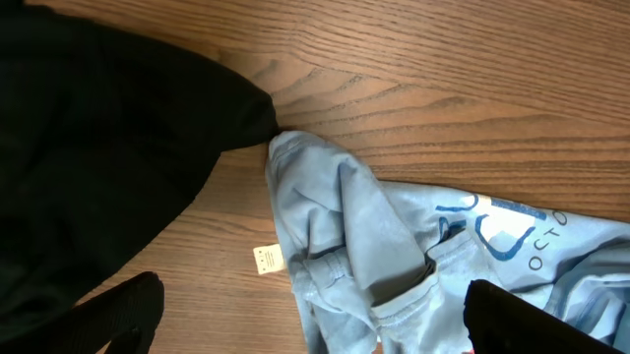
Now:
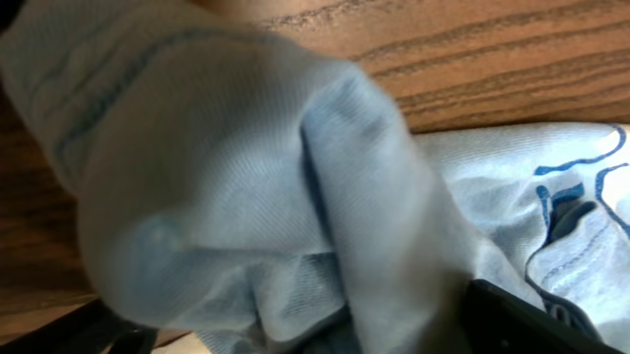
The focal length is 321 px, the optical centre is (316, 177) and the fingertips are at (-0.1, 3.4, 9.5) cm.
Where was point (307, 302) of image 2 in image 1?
[328, 230]
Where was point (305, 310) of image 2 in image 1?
[326, 233]
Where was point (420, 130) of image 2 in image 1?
[382, 179]
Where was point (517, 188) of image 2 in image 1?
[424, 212]
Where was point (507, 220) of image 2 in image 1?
[423, 228]
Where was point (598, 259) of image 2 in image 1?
[463, 254]
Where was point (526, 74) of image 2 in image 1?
[431, 165]
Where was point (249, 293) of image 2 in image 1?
[308, 218]
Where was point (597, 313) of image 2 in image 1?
[462, 282]
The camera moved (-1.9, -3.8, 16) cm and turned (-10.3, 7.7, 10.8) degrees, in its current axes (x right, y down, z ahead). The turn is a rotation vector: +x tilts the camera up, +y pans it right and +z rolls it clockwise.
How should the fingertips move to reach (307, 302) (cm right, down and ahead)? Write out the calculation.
In image 1: (328, 230)
Lens distortion: small
Corrected for the turn = (328, 230) rotated by (10.3, -7.7, -10.8) degrees = (289, 173)
Shift in y = 173 - 302 = -129 px
Pixels from centre = 173 - 177 = -4 px
Depth = (focal length * move down - pixels from centre * move ahead) / shift = (321 * (-3.8) - (-4) * 16) / (-129) = (-1219.8 - (-64)) / (-129) = -1155.8 / (-129) = 9.0 cm
Right of the camera = (x - centre x) * depth / focal length = (307 - 316) * 9.0 / 321 = -0.3 cm
Down from the camera = (y - centre y) * depth / focal length = (302 - 177) * 9.0 / 321 = 3.5 cm
From the fingertips = (right, down, depth) - fingertips = (-0.3, 3.5, 9.0) - (-0.1, 3.4, 9.5) = (-0.2, 0.1, -0.5) cm
Would the fingertips close on that exact spot? yes
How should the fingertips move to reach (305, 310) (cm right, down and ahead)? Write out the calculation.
In image 1: (326, 233)
Lens distortion: small
Corrected for the turn = (326, 233) rotated by (10.3, -7.7, -10.8) degrees = (288, 176)
Shift in y = 176 - 310 = -134 px
Pixels from centre = 176 - 177 = -1 px
Depth = (focal length * move down - pixels from centre * move ahead) / shift = (321 * (-3.8) - (-1) * 16) / (-134) = (-1219.8 - (-16)) / (-134) = -1203.8 / (-134) = 9.0 cm
Right of the camera = (x - centre x) * depth / focal length = (305 - 316) * 9.0 / 321 = -0.3 cm
Down from the camera = (y - centre y) * depth / focal length = (310 - 177) * 9.0 / 321 = 3.7 cm
From the fingertips = (right, down, depth) - fingertips = (-0.3, 3.7, 9.0) - (-0.1, 3.4, 9.5) = (-0.2, 0.3, -0.5) cm
Would the fingertips close on that exact spot? yes
